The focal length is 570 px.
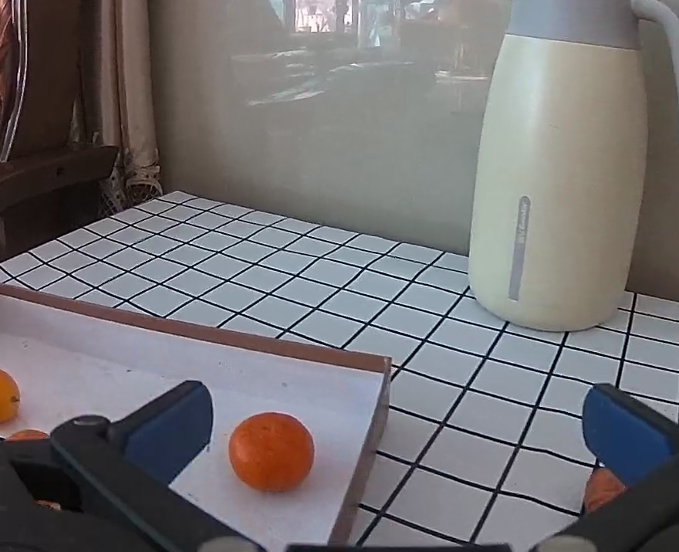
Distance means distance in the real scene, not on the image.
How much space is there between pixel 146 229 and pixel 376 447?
0.411m

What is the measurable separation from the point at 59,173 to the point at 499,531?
2.029 ft

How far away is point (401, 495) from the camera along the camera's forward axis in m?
0.281

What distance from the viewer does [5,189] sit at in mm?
572

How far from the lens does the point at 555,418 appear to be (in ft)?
1.078

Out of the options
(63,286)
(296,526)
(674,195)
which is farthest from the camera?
(63,286)

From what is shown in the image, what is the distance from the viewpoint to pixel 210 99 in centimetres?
69.8

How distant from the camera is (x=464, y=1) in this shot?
491 millimetres

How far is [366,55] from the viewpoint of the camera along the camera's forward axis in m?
0.565

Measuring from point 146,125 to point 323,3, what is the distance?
1.009 ft

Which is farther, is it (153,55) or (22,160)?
(153,55)

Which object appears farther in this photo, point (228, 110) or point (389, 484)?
point (228, 110)

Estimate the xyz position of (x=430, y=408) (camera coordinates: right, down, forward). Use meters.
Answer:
(0.055, 0.081, 0.347)

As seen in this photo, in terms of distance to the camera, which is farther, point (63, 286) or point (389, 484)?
point (63, 286)

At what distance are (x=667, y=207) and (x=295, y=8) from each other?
1.435 feet

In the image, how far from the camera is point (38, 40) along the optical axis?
610 mm

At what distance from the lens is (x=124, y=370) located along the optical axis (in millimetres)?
374

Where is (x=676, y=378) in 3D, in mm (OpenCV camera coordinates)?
(235, 75, 353)

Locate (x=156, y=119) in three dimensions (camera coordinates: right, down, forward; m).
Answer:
(-0.260, -0.215, 0.762)

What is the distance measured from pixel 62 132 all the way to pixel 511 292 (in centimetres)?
59.8

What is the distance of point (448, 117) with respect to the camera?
54.2 cm

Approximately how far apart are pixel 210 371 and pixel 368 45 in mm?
377

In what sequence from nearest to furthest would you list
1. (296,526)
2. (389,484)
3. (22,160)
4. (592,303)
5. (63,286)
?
(296,526) < (389,484) < (592,303) < (63,286) < (22,160)
